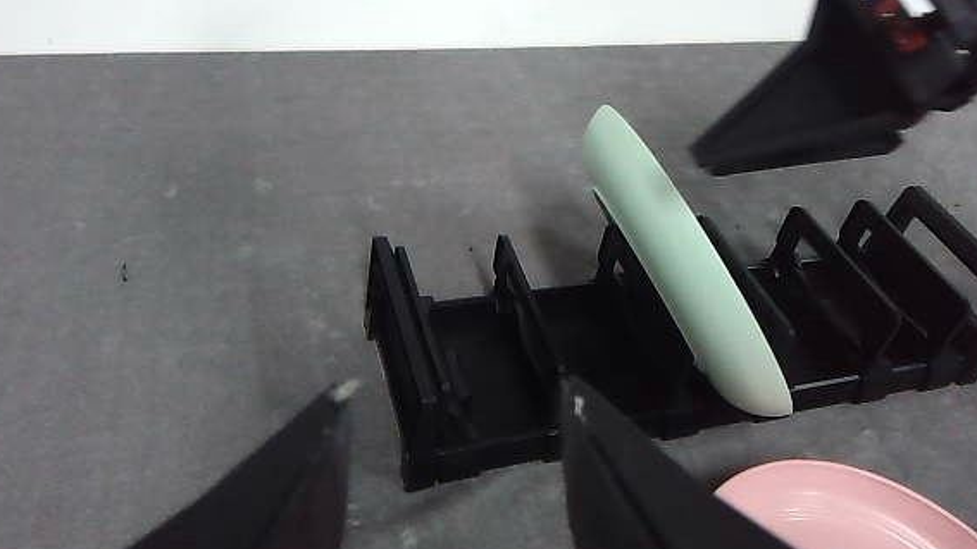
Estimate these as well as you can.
Question for the scene: gripper goes 7 in ahead in its facing direction — is the pink plate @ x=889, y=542 still beyond it? yes
Point the gripper at the pink plate: going by the camera picture, up or down? down
Give me the side offset to the pink plate, measured from the fingertips. (in inches) Roughly is fine. Digits only. Use signs: + is right. +9
